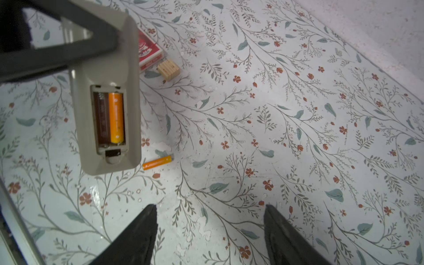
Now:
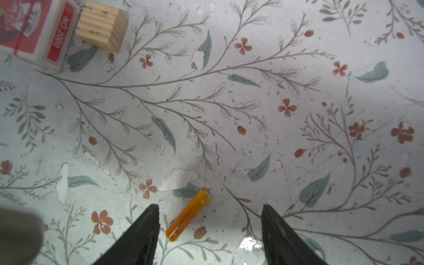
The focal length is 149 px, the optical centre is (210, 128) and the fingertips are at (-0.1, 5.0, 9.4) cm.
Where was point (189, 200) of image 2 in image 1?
[160, 157]
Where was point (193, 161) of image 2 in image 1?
[172, 142]
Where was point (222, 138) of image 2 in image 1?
[191, 140]
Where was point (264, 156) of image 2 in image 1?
[204, 159]
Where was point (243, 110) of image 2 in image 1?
[206, 134]
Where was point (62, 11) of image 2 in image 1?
[157, 56]
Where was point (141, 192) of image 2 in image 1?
[141, 141]
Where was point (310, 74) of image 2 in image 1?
[241, 137]
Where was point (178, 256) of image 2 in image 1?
[139, 181]
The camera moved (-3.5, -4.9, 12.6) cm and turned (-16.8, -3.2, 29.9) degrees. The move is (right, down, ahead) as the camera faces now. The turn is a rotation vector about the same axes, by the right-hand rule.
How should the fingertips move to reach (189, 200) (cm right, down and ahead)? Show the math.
In image 1: (160, 157)
Lens distortion: small
With the camera's turn undone = (160, 157) rotated by (16.8, 3.2, -29.9) degrees = (179, 133)
Disparity in y = 133 − 200 = -67 px
Pixels from centre = 133 − 128 = 5 px
Depth = (focal length × move down − pixels from centre × move ahead) / disparity = (149 × (-4.9) − 5 × 12.6) / (-67) = (-730.1 − 63) / (-67) = -793.1 / (-67) = 11.8 cm
Right of the camera ≈ -1.6 cm
Down from the camera ≈ 5.3 cm
From the fingertips = (right, down, depth) − fingertips = (-1.6, 5.3, 11.8) − (-0.1, 5.0, 9.4) = (-1.5, 0.3, 2.4) cm
Would closing now pinch that exact spot? no
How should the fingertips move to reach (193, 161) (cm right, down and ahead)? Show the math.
In image 1: (172, 142)
Lens distortion: small
With the camera's turn undone = (172, 142) rotated by (16.8, 3.2, -29.9) degrees = (181, 115)
Disparity in y = 115 − 161 = -46 px
Pixels from centre = 115 − 128 = -13 px
Depth = (focal length × move down − pixels from centre × move ahead) / disparity = (149 × (-4.9) − (-13) × 12.6) / (-46) = (-730.1 − (-163.8)) / (-46) = -566.3 / (-46) = 12.3 cm
Right of the camera ≈ -1.4 cm
Down from the camera ≈ 2.5 cm
From the fingertips = (right, down, depth) − fingertips = (-1.4, 2.5, 12.3) − (-0.1, 5.0, 9.4) = (-1.3, -2.5, 2.9) cm
Would closing now pinch that exact spot? no
